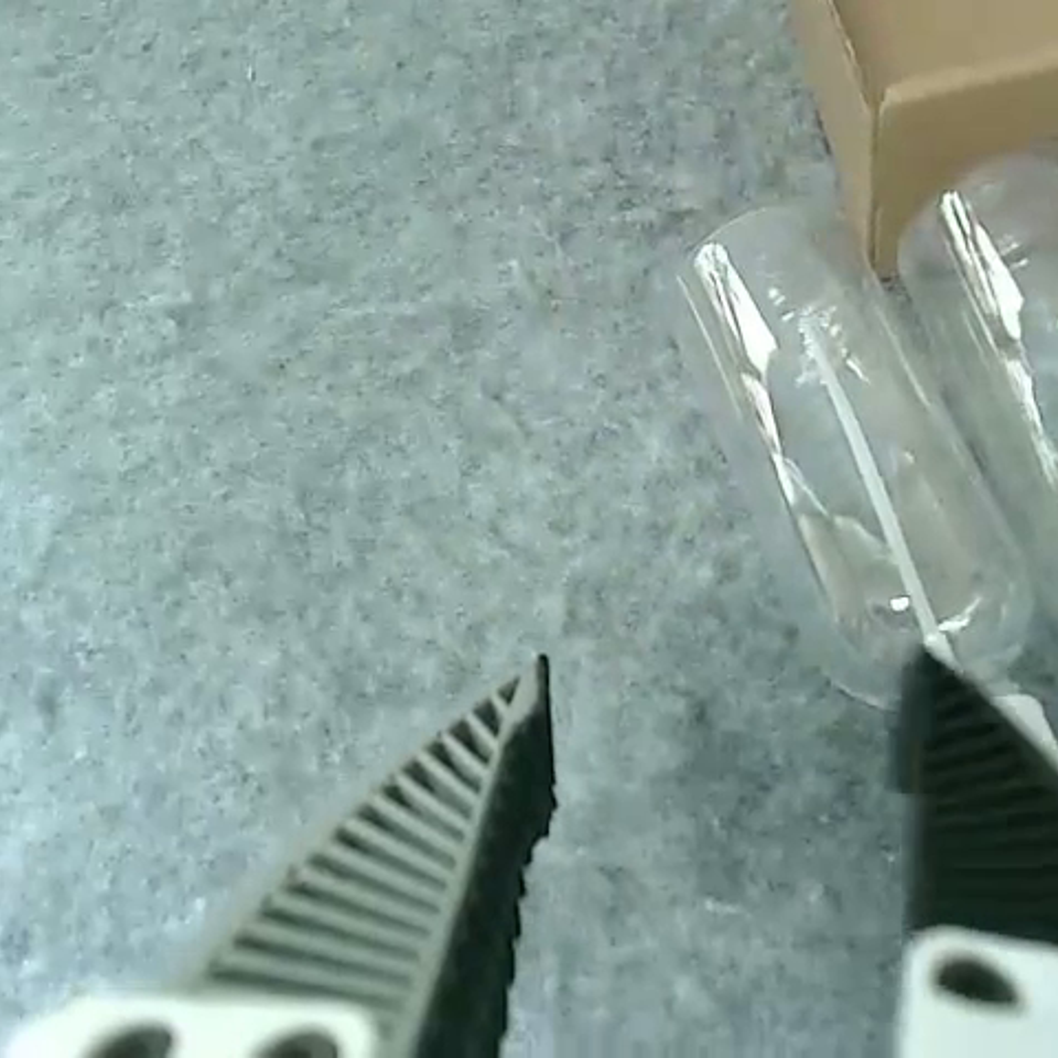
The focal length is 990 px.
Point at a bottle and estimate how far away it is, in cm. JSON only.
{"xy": [878, 523], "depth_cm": 19.0}
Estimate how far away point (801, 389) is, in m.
0.202
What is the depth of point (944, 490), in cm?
19.0
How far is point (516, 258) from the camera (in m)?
0.231
